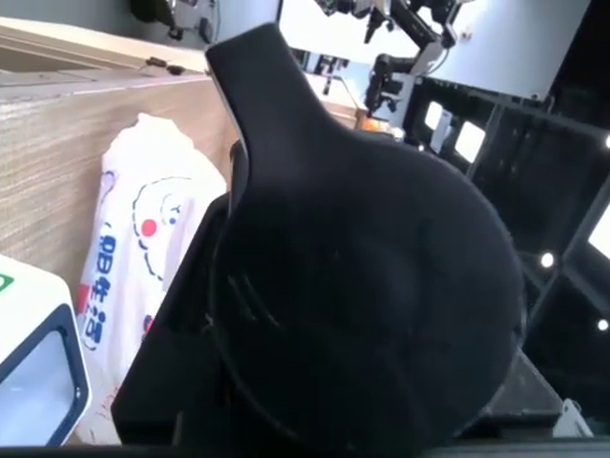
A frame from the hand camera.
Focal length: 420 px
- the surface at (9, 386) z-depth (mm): 193
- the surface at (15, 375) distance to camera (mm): 197
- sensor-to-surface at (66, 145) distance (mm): 295
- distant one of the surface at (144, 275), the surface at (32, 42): surface at (32, 42)
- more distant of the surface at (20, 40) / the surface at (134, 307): surface at (20, 40)
